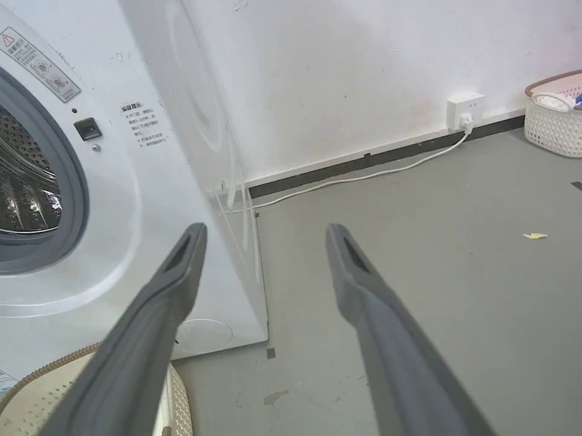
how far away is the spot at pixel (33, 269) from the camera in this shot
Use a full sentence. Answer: As far as I can tell, the spot at pixel (33, 269) is 16.6 in from the camera.
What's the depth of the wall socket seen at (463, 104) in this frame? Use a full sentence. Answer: From where the picture was taken, the wall socket seen at (463, 104) is about 37.5 in away.
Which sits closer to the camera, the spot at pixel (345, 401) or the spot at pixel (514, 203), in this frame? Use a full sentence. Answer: In this photo, of the spot at pixel (345, 401) and the spot at pixel (514, 203), the one closer to the camera is the spot at pixel (345, 401).
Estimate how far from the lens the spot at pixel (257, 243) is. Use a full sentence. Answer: The depth of the spot at pixel (257, 243) is 32.9 in.
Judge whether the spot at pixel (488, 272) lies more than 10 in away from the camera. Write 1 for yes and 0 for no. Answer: 1
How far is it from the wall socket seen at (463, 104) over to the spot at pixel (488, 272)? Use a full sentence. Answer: The straight-line distance between the wall socket seen at (463, 104) and the spot at pixel (488, 272) is 21.6 in.
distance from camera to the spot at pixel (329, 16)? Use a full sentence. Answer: The picture puts the spot at pixel (329, 16) at a depth of 31.9 in.
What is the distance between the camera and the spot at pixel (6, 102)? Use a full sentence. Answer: The spot at pixel (6, 102) lies at roughly 11.5 in from the camera.
